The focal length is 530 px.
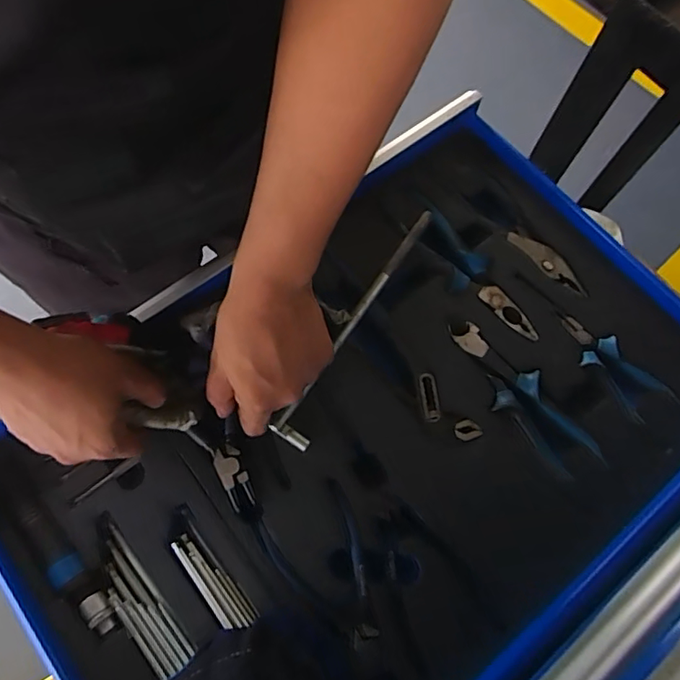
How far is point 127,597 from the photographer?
0.418 metres

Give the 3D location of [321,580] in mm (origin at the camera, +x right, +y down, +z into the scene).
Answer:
(-15, 191, 419)

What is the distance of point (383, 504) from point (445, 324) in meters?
0.171

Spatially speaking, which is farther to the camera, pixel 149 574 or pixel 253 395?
pixel 149 574

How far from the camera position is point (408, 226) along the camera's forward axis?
517 millimetres

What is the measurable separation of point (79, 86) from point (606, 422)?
45.5 cm

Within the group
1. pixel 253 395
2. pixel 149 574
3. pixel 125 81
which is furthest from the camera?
pixel 149 574

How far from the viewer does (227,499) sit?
43.2 centimetres

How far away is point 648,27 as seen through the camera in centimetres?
47.4

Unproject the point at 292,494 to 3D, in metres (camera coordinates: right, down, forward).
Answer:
(-0.039, 0.128, 0.438)

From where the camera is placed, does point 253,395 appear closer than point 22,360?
No

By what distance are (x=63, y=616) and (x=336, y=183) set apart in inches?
14.83

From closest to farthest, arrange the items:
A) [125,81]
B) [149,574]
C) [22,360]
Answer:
[125,81] < [22,360] < [149,574]

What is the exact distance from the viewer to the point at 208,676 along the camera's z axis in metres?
0.386

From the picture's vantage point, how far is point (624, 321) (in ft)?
1.614

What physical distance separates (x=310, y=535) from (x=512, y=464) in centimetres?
18.1

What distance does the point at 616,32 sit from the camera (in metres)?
0.497

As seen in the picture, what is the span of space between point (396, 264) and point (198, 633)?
1.154ft

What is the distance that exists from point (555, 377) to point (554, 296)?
0.279ft

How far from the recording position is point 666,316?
49.9 centimetres

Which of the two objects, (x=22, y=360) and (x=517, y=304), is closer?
(x=22, y=360)

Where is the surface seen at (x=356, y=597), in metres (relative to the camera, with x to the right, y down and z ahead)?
(0.013, 0.202, 0.416)

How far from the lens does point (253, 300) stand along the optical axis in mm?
375
